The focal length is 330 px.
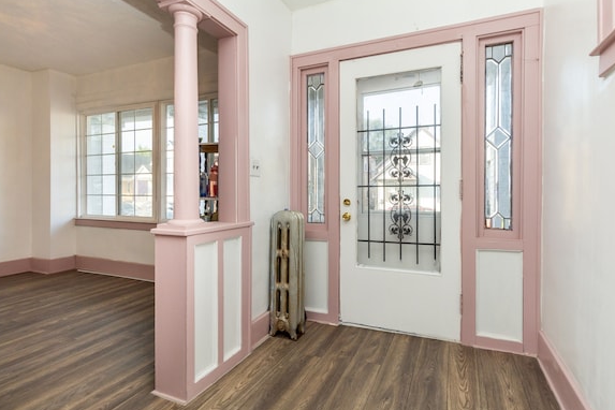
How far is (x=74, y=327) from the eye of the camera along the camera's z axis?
272cm

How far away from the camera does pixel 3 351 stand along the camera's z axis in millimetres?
2315

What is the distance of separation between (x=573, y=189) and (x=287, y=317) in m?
1.95

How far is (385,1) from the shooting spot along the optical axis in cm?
248

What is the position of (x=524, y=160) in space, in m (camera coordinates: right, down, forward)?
(1.44, -0.30, 2.12)

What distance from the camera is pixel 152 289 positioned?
3.83 meters

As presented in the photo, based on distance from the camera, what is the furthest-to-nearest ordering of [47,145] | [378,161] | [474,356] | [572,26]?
[47,145]
[378,161]
[474,356]
[572,26]

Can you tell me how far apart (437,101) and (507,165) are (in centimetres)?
67

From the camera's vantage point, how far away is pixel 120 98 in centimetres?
431

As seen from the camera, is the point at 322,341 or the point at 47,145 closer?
the point at 322,341

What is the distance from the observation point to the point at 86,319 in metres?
2.90

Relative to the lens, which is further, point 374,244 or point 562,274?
point 374,244

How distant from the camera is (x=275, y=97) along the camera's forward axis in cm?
261

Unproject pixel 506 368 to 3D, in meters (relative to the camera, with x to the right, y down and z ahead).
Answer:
(1.22, 1.00, 1.99)

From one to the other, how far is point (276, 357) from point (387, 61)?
2290 mm

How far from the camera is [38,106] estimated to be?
4494 mm

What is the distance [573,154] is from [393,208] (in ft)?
3.93

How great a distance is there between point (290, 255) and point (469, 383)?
1374 mm

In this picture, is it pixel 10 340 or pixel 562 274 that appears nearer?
pixel 562 274

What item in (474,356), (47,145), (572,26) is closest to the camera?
(572,26)

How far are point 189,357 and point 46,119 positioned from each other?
436 cm

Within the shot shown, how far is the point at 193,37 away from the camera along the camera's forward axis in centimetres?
187

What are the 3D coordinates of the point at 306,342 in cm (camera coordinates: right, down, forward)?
(0, 100, 240)
